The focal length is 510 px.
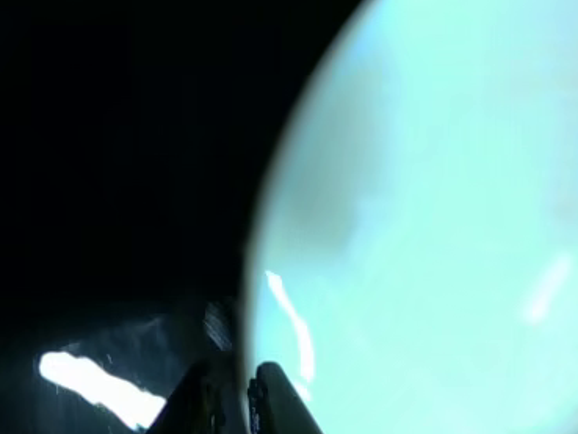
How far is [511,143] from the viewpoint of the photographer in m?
0.131

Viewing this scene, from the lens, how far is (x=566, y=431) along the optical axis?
0.167m

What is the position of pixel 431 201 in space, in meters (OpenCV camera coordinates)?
(0.034, -0.004, 0.126)

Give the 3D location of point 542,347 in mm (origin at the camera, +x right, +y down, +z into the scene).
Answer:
(71, 37, 152)

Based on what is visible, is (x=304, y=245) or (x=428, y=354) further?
(x=428, y=354)

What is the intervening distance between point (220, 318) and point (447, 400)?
0.230ft

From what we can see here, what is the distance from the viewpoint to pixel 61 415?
0.346 feet

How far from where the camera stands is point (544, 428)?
16.3cm

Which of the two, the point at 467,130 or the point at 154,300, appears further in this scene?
the point at 467,130

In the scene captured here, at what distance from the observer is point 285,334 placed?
4.63 inches

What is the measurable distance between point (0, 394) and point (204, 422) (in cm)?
5.3

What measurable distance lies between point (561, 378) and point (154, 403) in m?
0.120

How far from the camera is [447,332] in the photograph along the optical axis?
0.136 metres

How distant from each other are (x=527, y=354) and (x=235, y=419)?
3.35 inches

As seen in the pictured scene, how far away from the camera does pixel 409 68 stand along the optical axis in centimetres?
11.4

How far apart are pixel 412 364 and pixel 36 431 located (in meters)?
0.091

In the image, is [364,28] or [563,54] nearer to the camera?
[364,28]

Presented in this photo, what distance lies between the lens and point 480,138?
0.417ft

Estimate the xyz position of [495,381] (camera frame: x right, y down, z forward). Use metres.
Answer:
(0.057, 0.046, 0.148)

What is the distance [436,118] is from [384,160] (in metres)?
0.016

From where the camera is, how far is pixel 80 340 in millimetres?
102
